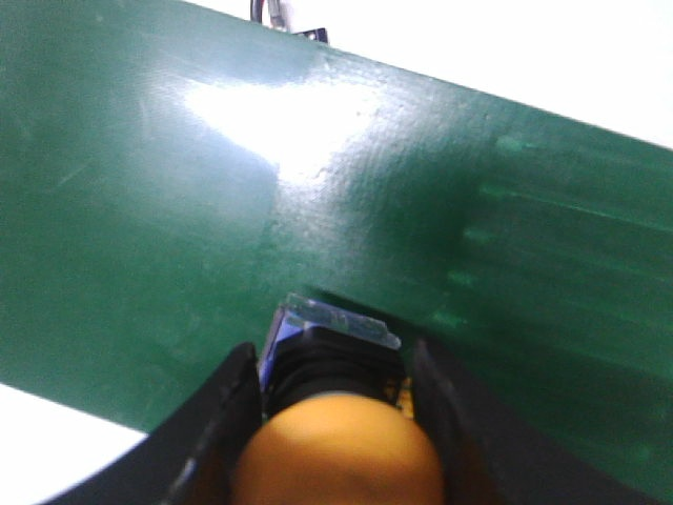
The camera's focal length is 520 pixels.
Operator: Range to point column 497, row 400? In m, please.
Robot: 0.087 metres
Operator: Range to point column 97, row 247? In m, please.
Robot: 0.180 metres
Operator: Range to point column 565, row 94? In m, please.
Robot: 0.225 metres
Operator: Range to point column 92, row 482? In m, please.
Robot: 0.066 metres
